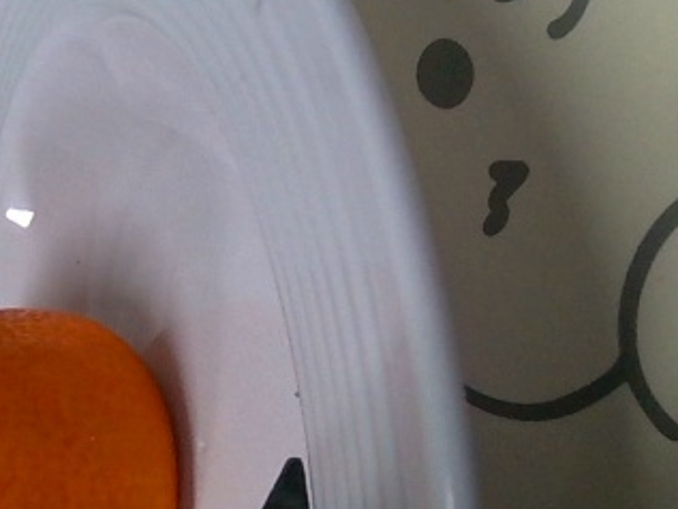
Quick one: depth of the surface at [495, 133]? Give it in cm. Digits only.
9.7
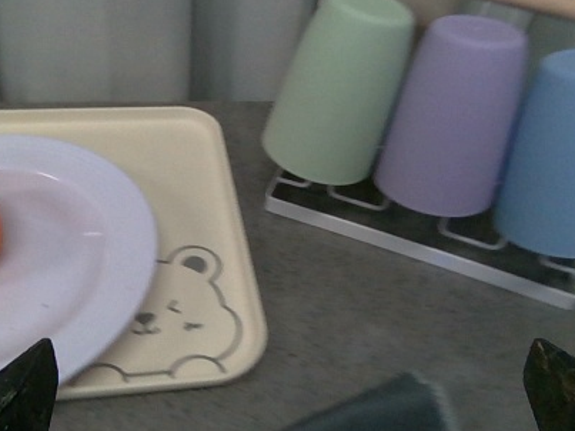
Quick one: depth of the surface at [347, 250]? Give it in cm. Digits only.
42.5
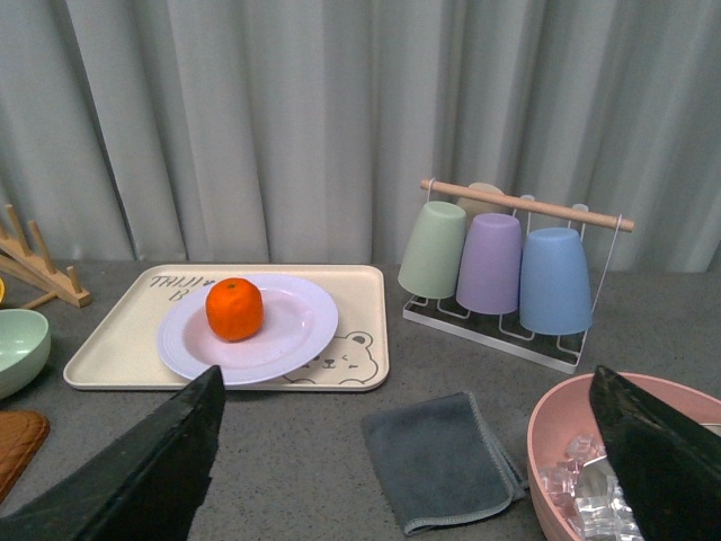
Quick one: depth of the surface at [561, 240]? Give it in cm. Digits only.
48.1
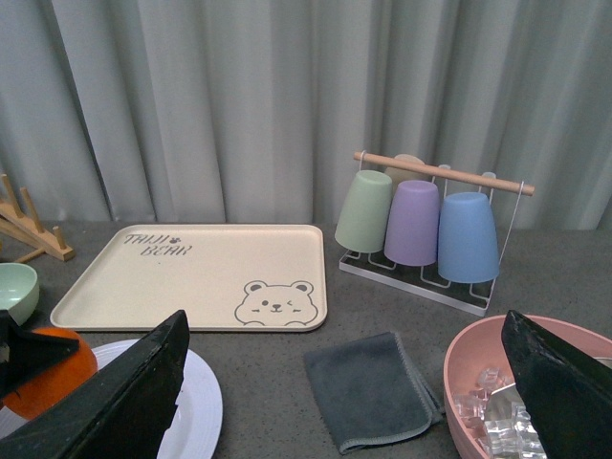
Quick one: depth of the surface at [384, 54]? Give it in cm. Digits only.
64.8
